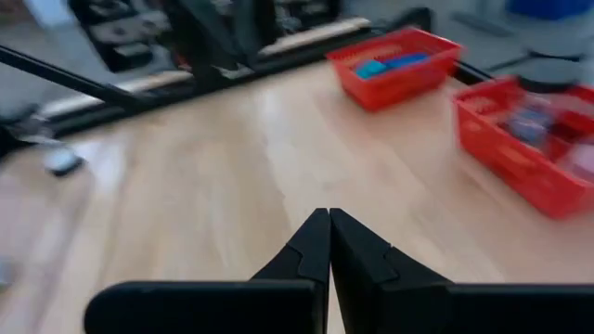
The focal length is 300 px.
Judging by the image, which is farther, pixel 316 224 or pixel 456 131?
pixel 456 131

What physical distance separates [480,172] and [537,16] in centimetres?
292.4

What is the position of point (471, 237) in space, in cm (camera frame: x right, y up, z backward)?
(14.3, -5.7, -25.0)

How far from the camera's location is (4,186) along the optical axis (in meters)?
0.45

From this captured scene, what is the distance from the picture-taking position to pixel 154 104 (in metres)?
0.54

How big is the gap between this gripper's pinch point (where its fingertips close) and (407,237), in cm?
17.9

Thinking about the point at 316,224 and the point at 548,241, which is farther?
the point at 548,241

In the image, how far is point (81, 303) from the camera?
0.895ft

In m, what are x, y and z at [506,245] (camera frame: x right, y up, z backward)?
(0.166, -0.061, -0.240)

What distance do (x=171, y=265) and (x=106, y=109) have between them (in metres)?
0.40

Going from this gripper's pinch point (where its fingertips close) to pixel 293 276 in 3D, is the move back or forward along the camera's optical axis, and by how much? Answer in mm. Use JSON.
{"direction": "back", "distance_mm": 49}

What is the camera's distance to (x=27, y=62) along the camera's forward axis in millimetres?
451

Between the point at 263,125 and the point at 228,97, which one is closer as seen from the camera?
the point at 263,125

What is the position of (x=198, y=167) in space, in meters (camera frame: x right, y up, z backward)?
(-0.133, 0.003, -0.396)

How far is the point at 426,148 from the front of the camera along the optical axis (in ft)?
1.12

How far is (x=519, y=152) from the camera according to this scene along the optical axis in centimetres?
24.7

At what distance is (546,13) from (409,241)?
2.98 m

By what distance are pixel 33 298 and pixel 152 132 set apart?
10.86 inches

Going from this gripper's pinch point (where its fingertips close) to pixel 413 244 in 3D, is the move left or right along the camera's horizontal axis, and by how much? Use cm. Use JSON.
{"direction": "right", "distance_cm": 8.7}

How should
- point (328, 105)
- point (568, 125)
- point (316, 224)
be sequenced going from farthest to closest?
point (328, 105) → point (568, 125) → point (316, 224)

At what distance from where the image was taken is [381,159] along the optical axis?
342 mm

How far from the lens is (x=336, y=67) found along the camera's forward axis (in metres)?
0.44

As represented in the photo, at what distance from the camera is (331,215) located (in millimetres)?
99

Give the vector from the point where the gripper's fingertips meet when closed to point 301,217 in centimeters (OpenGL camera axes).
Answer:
(-0.9, -2.9, -19.2)

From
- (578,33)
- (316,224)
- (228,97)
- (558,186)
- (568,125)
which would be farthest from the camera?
(578,33)

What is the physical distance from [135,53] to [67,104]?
1.662ft

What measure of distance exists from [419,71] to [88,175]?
1.578 feet
